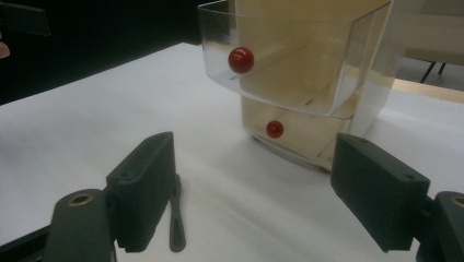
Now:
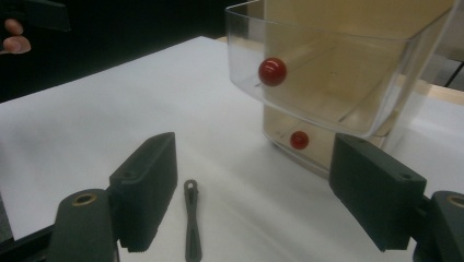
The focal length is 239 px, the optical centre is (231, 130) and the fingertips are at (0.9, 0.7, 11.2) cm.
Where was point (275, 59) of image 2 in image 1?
[243, 48]
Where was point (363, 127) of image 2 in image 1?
[327, 107]
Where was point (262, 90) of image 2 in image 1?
[237, 83]
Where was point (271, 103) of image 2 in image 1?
[247, 93]
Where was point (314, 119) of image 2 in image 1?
[285, 104]
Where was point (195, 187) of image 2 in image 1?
[178, 181]
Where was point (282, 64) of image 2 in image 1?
[250, 53]
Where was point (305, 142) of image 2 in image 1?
[280, 130]
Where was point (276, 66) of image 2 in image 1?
[244, 54]
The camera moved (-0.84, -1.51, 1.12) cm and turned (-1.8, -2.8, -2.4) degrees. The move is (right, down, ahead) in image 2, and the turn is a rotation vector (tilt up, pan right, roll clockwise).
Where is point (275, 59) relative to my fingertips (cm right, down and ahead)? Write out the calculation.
In image 1: (243, 48)
Lens distortion: small
Without the rotation = (243, 48) rotated by (1.8, 2.8, 2.4) degrees = (259, 40)
Shift in y = 40 - 59 = -19 px
Pixels from centre = 40 - 130 = -90 px
Depth = (focal length * move down - pixels from centre * move ahead) / shift = (239 * (-1.51) - (-90) * 1.12) / (-19) = (-360.89 - (-100.8)) / (-19) = -260.09 / (-19) = 13.7 cm
Right of the camera = (x - centre x) * depth / focal length = (275 - 231) * 13.7 / 239 = 2.5 cm
Down from the camera = (y - centre y) * depth / focal length = (59 - 130) * 13.7 / 239 = -4.1 cm
From the fingertips = (right, down, depth) - fingertips = (2.5, -4.1, 13.7) - (0.9, 0.7, 11.2) = (1.6, -4.8, 2.5) cm
Would closing now pinch that exact spot? no
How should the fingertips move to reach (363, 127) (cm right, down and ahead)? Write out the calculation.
In image 1: (327, 107)
Lens distortion: small
Without the rotation = (327, 107) rotated by (1.8, 2.8, 2.4) degrees = (342, 103)
Shift in y = 103 - 127 = -24 px
Pixels from centre = 103 - 130 = -27 px
Depth = (focal length * move down - pixels from centre * move ahead) / shift = (239 * (-1.51) - (-27) * 1.12) / (-24) = (-360.89 - (-30.24)) / (-24) = -330.65 / (-24) = 13.8 cm
Right of the camera = (x - centre x) * depth / focal length = (363 - 231) * 13.8 / 239 = 7.6 cm
Down from the camera = (y - centre y) * depth / focal length = (127 - 130) * 13.8 / 239 = -0.2 cm
From the fingertips = (right, down, depth) - fingertips = (7.6, -0.2, 13.8) - (0.9, 0.7, 11.2) = (6.7, -0.9, 2.6) cm
Would closing now pinch that exact spot? no
